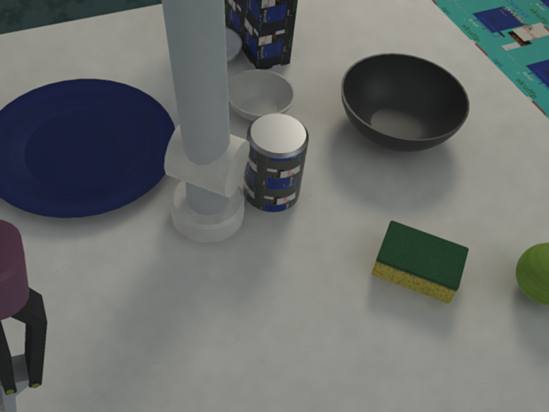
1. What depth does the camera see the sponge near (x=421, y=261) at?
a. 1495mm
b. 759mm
b
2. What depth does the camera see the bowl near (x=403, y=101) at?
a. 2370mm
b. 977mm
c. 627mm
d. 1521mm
b
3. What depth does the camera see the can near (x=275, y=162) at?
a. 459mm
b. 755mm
b
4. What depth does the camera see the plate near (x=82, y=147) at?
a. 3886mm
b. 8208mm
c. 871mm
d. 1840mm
c
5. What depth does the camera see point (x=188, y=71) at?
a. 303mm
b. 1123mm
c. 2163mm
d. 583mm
d
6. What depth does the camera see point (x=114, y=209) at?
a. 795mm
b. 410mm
a
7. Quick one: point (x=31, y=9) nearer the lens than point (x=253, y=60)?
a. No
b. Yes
a
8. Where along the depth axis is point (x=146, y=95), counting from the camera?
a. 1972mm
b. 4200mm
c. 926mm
c
